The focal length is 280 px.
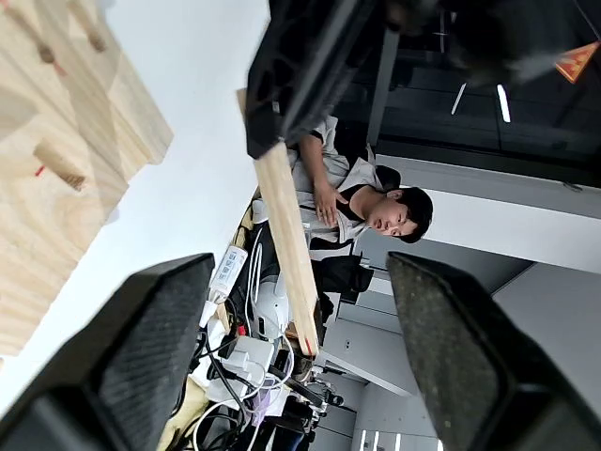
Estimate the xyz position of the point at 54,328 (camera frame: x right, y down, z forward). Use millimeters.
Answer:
(-190, 67, 220)

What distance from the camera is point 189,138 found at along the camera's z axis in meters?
0.332

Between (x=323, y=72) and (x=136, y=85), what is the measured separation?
19.4 centimetres

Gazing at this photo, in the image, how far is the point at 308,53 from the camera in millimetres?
94

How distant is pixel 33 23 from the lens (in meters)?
0.147

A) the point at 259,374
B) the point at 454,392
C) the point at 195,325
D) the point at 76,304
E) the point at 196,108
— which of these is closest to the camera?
the point at 454,392

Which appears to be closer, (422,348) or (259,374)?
(422,348)

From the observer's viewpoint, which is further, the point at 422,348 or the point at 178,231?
the point at 178,231

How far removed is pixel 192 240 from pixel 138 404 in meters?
0.341

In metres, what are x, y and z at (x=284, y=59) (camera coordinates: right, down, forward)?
(-0.005, -0.061, 0.096)

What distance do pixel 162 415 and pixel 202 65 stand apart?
0.365 m

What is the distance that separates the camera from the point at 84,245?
0.203 metres

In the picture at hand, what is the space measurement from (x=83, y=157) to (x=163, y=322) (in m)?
0.180

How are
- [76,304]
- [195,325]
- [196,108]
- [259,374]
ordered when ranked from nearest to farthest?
[195,325], [76,304], [196,108], [259,374]

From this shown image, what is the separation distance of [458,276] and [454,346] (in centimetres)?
1.7

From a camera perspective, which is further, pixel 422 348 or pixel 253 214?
pixel 253 214

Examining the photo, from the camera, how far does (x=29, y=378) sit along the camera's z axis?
20.7cm

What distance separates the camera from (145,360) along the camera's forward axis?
2.47 inches

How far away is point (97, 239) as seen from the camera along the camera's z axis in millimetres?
240

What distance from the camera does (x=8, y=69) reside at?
14.0 centimetres

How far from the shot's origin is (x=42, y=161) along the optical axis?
0.166 metres

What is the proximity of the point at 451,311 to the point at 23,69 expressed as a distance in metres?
0.226

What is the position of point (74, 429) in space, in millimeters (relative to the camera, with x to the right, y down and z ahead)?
(-39, 33, 49)
